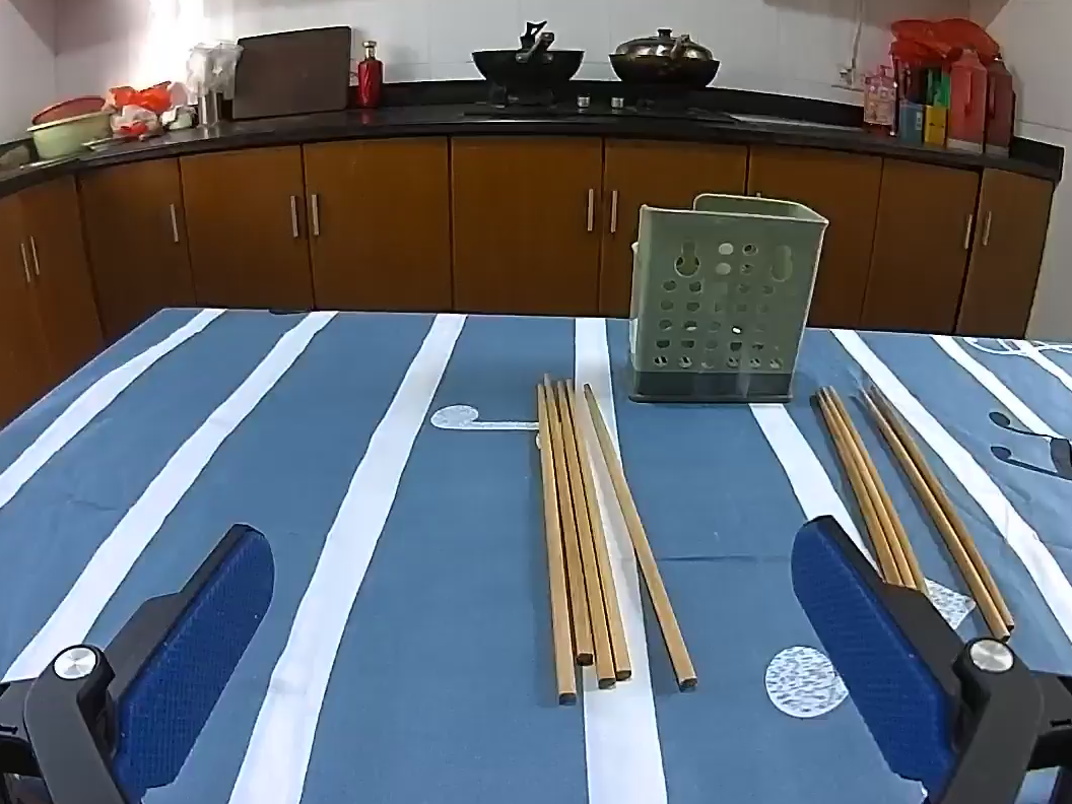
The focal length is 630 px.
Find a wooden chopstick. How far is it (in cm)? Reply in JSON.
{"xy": [605, 441], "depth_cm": 40.2}
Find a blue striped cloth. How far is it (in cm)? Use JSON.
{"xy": [391, 776], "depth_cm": 18.4}
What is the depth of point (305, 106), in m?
1.87
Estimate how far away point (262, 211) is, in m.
1.52
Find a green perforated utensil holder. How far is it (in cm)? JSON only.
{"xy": [724, 276], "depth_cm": 41.4}
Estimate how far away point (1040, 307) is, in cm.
161.3
